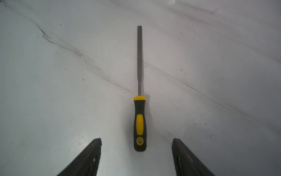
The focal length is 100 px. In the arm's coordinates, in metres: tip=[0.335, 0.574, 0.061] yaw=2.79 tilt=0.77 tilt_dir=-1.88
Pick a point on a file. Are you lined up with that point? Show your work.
File: pixel (139, 72)
Going straight down, the gripper lands at: (138, 140)
Error right in the picture ≈ 0.000 m
Error up in the picture ≈ 0.086 m
Picture right, in the arm's axes = (cos(yaw), sin(yaw)) = (cos(2.79), sin(2.79)) = (-0.939, 0.344)
Picture up, in the arm's axes = (-sin(yaw), cos(yaw)) = (-0.344, -0.939)
Move = error right * picture right + error up * picture up = 0.000 * (-0.939, 0.344) + 0.086 * (-0.344, -0.939) = (-0.030, -0.081) m
Target = tip + move = (0.335, 0.574) + (-0.030, -0.081) = (0.305, 0.493) m
Length of the move = sqrt((-0.030)^2 + (-0.081)^2) = 0.086 m
Lined up (within 0.02 m)? 0.086 >= 0.02, so no
